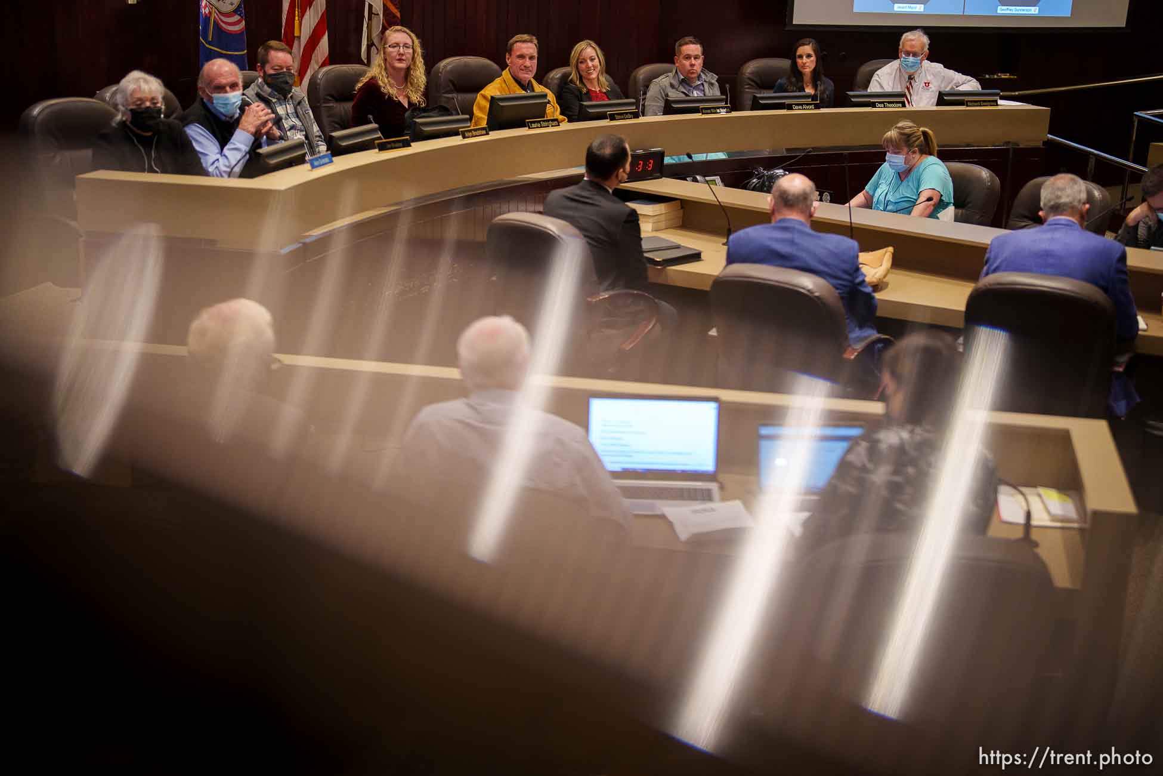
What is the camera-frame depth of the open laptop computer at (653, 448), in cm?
247.9
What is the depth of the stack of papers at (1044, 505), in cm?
234.4
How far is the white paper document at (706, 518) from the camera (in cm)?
237.1
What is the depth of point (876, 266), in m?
3.830
